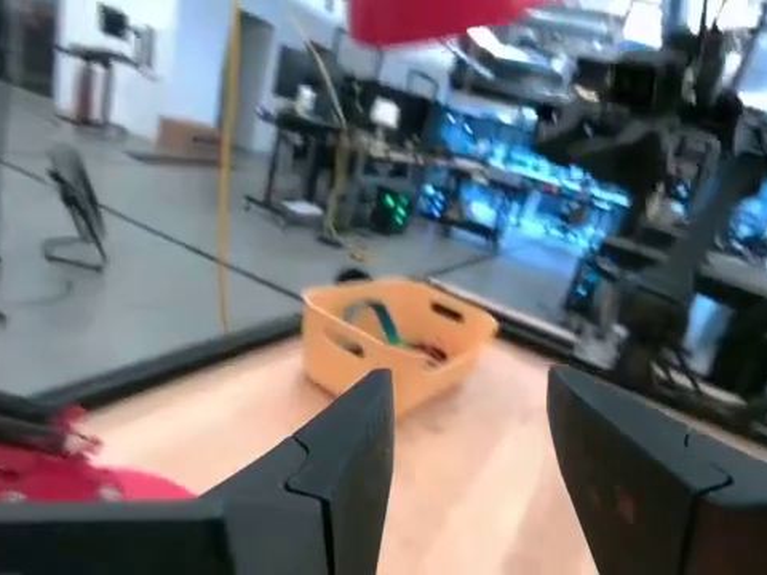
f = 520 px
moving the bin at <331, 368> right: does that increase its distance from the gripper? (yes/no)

No.

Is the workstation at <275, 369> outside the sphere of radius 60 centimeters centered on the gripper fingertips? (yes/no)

No.

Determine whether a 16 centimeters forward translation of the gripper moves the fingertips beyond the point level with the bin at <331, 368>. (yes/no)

No.

